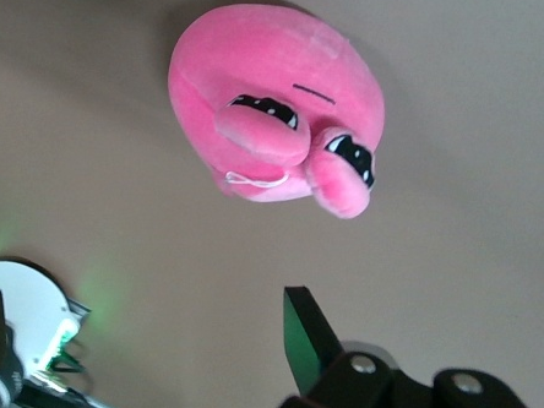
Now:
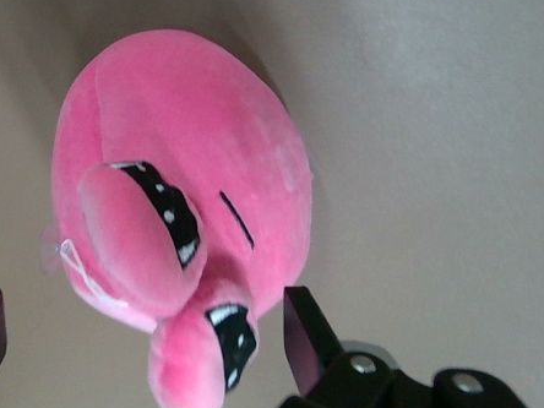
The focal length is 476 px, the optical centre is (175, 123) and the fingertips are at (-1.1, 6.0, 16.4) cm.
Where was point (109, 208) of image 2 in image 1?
[238, 123]
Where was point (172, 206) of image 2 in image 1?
[270, 106]
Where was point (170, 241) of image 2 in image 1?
[280, 121]
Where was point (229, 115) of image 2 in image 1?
[269, 40]
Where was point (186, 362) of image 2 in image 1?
[331, 178]
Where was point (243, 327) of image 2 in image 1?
[353, 146]
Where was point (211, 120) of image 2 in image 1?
[261, 50]
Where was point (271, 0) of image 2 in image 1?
out of view
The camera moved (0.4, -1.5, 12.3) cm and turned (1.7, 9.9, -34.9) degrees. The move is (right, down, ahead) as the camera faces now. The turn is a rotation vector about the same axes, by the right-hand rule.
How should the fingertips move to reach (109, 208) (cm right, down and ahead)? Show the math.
In image 1: (238, 123)
Lens distortion: small
Without the rotation = (238, 123) rotated by (-1.7, -9.9, 34.9) degrees = (145, 148)
Parallax in y = 148 - 208 = -60 px
Pixels from centre = 148 - 123 = 25 px
Depth = (focal length · move down - pixels from centre · move ahead) / parallax = (476 · (-1.5) - 25 · 12.3) / (-60) = (-714 - 307.5) / (-60) = -1021.5 / (-60) = 17.0 cm
Right of the camera = (x - centre x) · depth / focal length = (109 - 175) · 17.0 / 476 = -2.4 cm
Down from the camera = (y - centre y) · depth / focal length = (208 - 123) · 17.0 / 476 = 3.0 cm
From the fingertips = (right, down, depth) - fingertips = (-2.4, 3.0, 17.0) - (-1.1, 6.0, 16.4) = (-1.3, -3.0, 0.6) cm
If I closed now, would that point be between the fingertips? no
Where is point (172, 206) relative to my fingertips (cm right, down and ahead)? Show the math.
In image 1: (270, 106)
Lens distortion: small
Without the rotation = (270, 106) rotated by (-1.7, -9.9, 34.9) degrees = (180, 152)
Parallax in y = 152 - 206 = -54 px
Pixels from centre = 152 - 123 = 29 px
Depth = (focal length · move down - pixels from centre · move ahead) / parallax = (476 · (-1.5) - 29 · 12.3) / (-54) = (-714 - 356.7) / (-54) = -1070.7 / (-54) = 19.8 cm
Right of the camera = (x - centre x) · depth / focal length = (172 - 175) · 19.8 / 476 = -0.1 cm
Down from the camera = (y - centre y) · depth / focal length = (206 - 123) · 19.8 / 476 = 3.5 cm
From the fingertips = (right, down, depth) - fingertips = (-0.1, 3.5, 19.8) - (-1.1, 6.0, 16.4) = (1.0, -2.5, 3.4) cm
If I closed now, would that point be between the fingertips? no
